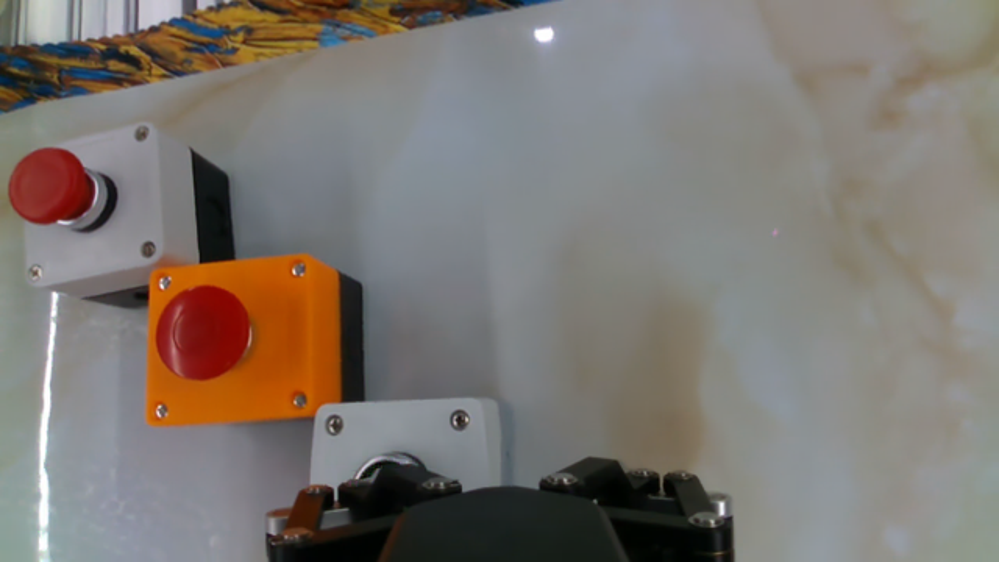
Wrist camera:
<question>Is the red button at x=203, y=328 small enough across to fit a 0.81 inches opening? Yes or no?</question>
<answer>no</answer>
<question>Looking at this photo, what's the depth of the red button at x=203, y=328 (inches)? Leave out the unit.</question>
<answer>11.6</answer>
